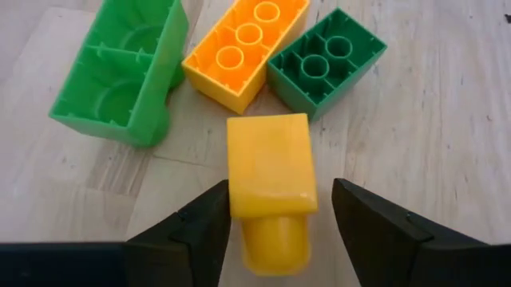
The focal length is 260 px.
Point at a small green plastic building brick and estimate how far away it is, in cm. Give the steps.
Pixel: (322, 64)
Opposite edges: (283, 100), (361, 25)
Apparent size = sqrt((361 - 283)^2 + (100 - 25)^2) = 108 px
Real size ≈ 5.1 cm
Distance = focal length * real size / apparent size = 260 * 5.1 / 108 = 12.3 cm
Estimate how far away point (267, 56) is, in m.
0.120
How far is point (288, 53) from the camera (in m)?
0.122
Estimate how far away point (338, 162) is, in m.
0.131
